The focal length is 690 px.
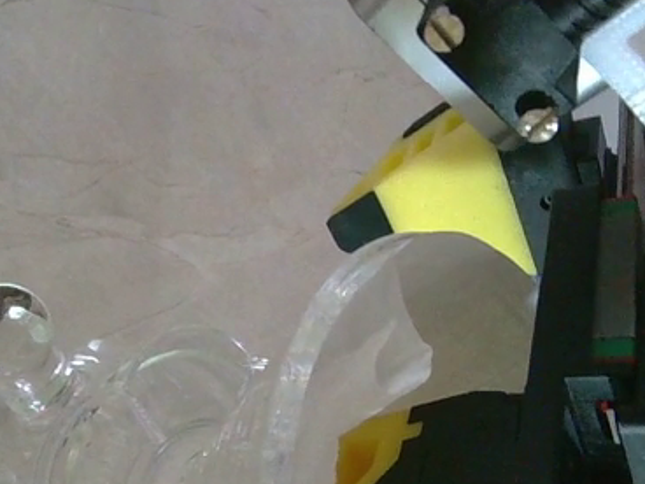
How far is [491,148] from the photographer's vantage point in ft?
0.628

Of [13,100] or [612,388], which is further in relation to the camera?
[13,100]

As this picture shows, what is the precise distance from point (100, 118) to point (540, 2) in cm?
25.4

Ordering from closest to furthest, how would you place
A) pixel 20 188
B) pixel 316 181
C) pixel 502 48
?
pixel 502 48
pixel 20 188
pixel 316 181

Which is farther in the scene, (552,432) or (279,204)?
(279,204)

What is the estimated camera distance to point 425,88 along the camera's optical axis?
0.539 meters

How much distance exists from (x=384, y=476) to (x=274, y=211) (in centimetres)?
27.7

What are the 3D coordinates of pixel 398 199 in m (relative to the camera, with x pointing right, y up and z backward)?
(0.022, 0.012, -0.209)

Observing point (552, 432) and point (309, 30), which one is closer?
point (552, 432)

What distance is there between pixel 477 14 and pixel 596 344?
0.053 meters

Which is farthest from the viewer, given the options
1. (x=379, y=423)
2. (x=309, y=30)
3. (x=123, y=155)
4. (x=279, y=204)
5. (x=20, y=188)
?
(x=309, y=30)

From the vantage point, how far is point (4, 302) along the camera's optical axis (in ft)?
0.494

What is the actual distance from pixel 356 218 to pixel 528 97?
4.43 inches

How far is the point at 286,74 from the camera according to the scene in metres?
0.422

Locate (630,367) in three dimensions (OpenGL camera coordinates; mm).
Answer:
(46, -19, -108)

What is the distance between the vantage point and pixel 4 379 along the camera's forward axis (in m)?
0.151

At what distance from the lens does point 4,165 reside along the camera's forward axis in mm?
270

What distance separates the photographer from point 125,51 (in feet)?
1.096

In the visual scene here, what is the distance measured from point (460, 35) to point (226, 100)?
11.38 inches

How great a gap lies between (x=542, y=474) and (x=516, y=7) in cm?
6.4

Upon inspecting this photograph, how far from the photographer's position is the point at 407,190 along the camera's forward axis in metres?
0.206

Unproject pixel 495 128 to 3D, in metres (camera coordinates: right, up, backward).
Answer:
(0.026, 0.017, -0.110)

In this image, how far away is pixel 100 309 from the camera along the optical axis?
28.5 cm
